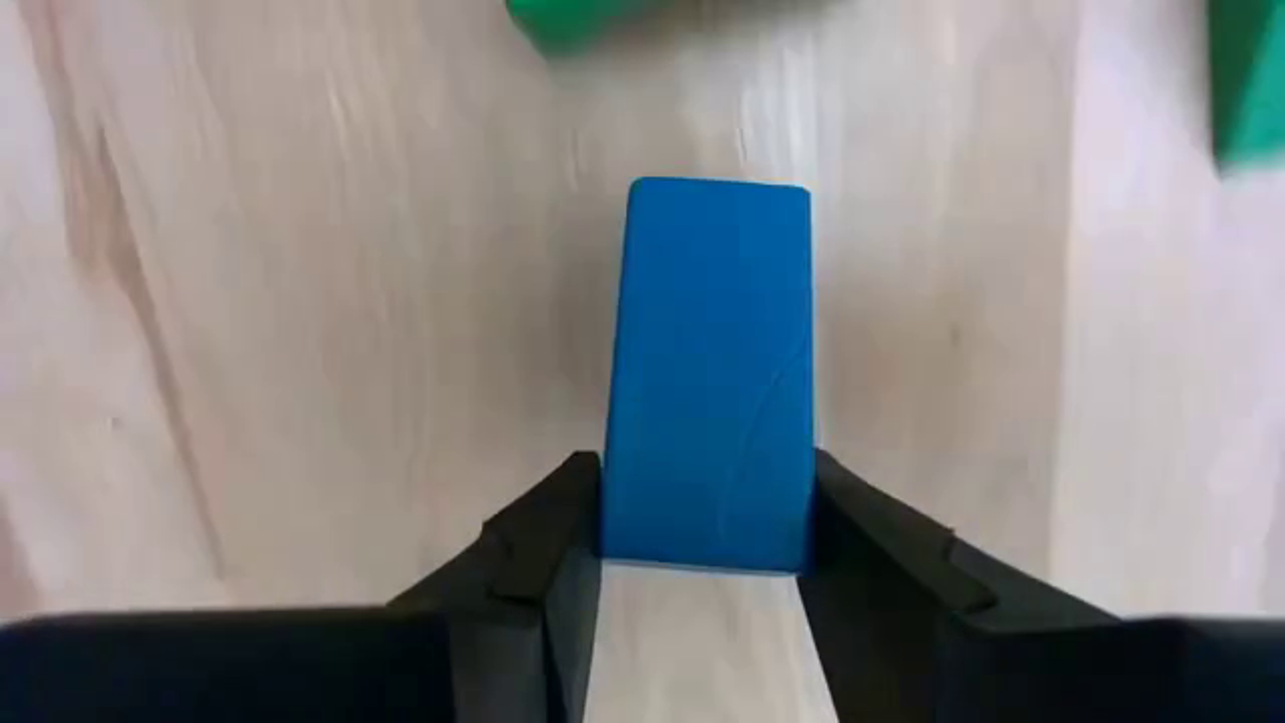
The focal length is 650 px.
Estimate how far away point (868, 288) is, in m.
0.129
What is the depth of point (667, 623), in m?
0.149
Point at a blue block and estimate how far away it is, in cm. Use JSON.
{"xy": [711, 458], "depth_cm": 8.7}
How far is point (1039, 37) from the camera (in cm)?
11.7
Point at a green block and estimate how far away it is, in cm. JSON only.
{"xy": [1237, 61], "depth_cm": 11.2}
